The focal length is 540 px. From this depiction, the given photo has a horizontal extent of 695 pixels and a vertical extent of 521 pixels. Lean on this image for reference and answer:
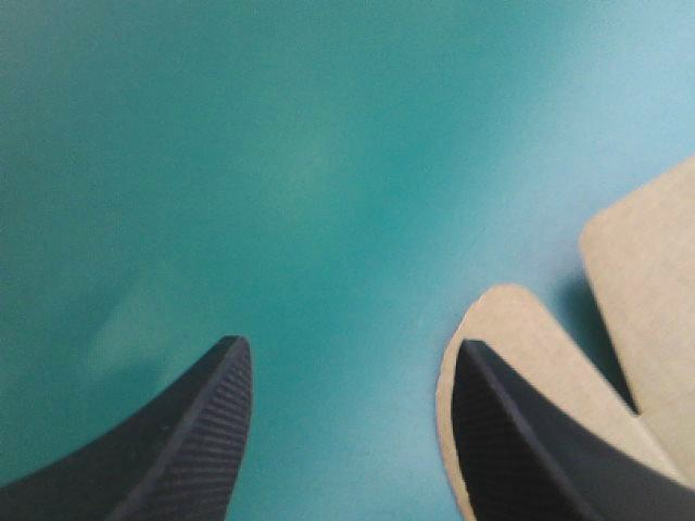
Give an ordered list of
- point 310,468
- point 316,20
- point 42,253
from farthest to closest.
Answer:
point 316,20 > point 42,253 > point 310,468

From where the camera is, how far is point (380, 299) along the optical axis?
34.1 cm

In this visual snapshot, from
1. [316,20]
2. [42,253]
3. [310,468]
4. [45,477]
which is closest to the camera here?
[45,477]

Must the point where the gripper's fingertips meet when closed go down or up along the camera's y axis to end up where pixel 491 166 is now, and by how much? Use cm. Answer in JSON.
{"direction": "up", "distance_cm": 8.1}

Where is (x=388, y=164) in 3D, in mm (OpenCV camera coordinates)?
(31, -52, 392)

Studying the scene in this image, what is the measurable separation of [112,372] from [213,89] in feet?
0.760

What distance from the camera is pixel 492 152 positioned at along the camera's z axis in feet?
1.266

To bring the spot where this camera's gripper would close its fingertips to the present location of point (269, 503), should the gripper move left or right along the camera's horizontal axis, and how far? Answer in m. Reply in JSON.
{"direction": "left", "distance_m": 0.042}

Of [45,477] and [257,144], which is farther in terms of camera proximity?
[257,144]

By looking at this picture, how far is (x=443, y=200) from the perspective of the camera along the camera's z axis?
1.218 ft

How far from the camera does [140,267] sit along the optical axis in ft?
1.195

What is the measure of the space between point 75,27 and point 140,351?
33.5 centimetres

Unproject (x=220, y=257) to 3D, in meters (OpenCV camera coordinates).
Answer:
(-0.085, 0.015, 0.365)

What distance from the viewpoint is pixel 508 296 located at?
30.8cm

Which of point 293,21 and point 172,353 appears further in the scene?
point 293,21

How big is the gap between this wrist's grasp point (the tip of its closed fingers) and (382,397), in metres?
0.199

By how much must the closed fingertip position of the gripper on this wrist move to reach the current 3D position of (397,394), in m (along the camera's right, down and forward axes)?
(0.028, 0.060, 0.188)

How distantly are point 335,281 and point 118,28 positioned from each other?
32.4cm

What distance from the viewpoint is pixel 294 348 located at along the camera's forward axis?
1.089 feet

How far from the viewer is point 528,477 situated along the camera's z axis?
0.256ft

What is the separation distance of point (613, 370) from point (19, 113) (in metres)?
0.484

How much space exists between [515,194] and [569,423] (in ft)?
0.977

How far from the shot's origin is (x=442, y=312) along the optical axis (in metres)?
0.332

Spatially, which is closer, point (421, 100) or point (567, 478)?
point (567, 478)

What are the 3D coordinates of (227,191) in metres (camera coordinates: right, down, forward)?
(-0.086, -0.032, 0.390)

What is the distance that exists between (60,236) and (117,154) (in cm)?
7.4

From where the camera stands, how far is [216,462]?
9.6 centimetres
